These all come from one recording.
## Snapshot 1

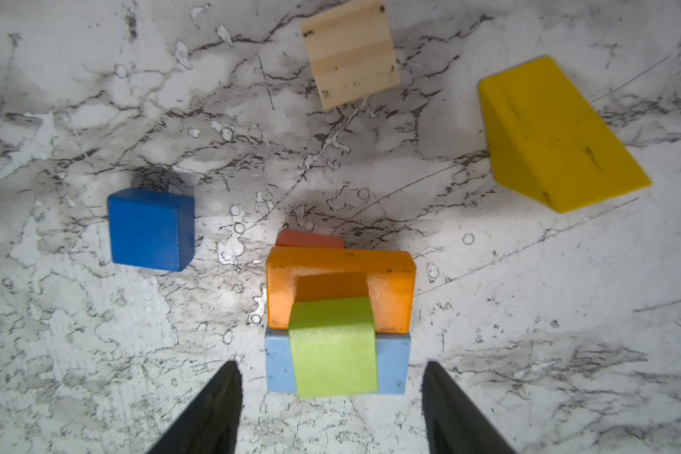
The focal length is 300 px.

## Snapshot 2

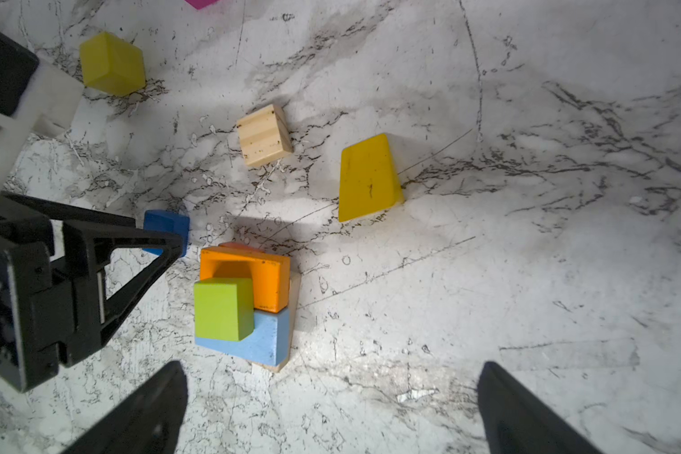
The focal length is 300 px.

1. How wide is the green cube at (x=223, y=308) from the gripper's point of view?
Somewhere near 34 mm.
